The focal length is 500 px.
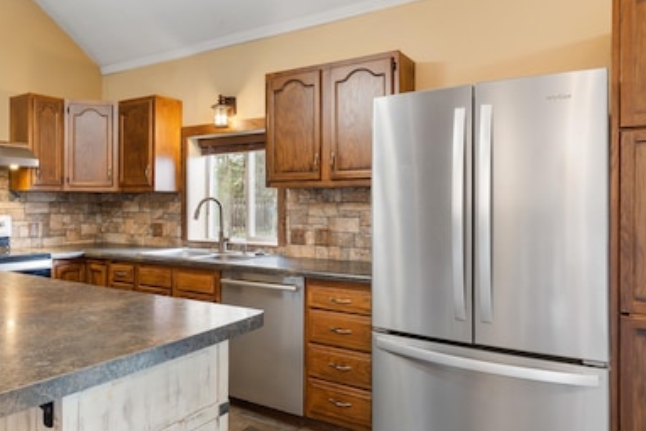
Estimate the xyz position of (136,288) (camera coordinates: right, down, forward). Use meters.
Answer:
(-1.47, 0.57, 3.75)

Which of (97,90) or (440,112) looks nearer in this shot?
(440,112)

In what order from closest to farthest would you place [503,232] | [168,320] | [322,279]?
1. [168,320]
2. [503,232]
3. [322,279]

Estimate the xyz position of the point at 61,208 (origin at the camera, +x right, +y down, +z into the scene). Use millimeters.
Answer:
(-2547, -66, 4561)

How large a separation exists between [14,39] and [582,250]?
455 centimetres

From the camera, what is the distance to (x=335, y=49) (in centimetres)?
377

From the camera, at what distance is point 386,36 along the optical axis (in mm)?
3589

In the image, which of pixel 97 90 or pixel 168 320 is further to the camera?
pixel 97 90

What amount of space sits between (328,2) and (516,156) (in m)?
2.05

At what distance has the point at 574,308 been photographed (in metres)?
2.23

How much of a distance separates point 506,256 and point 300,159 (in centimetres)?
156

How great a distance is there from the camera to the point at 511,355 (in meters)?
2.33

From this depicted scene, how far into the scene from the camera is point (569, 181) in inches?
87.8

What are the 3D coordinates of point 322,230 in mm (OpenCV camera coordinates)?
(-28, 110, 3741)

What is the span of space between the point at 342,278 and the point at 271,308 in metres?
0.56

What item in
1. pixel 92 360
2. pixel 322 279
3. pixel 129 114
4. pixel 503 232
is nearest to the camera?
pixel 92 360

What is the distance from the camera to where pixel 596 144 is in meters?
2.19

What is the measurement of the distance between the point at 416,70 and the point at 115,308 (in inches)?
104

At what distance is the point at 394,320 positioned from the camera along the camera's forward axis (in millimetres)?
2583

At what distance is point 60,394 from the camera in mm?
903

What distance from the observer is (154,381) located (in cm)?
124

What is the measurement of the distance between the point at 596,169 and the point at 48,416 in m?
2.13

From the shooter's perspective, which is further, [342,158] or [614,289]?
[342,158]
